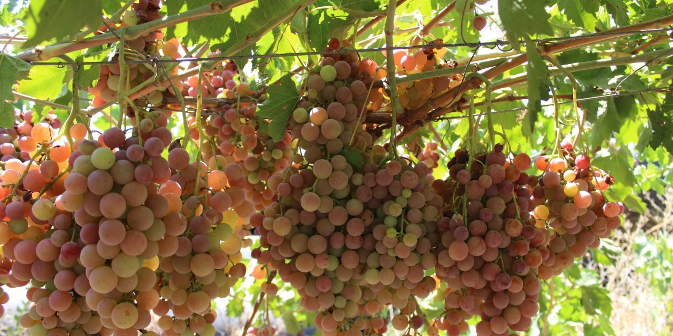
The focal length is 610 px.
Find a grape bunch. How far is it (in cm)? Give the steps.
Location: (243, 143)
Edges: (211, 73), (273, 199)
Span in pixels = √((273 − 211)² + (199 − 73)²) = 140 px
Real span ≈ 20.1 cm
Distance = focal length × real span / span in pixels = 610 × 20.1 / 140 = 87.6 cm
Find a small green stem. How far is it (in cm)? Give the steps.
Location: (199, 127)
Edges: (196, 195), (201, 63)
Span in pixels = √((201 − 196)² + (195 − 63)²) = 132 px
Real span ≈ 13.9 cm
Distance = focal length × real span / span in pixels = 610 × 13.9 / 132 = 64.2 cm
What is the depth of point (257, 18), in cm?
70.7
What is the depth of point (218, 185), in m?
0.648
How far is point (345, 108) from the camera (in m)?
0.662
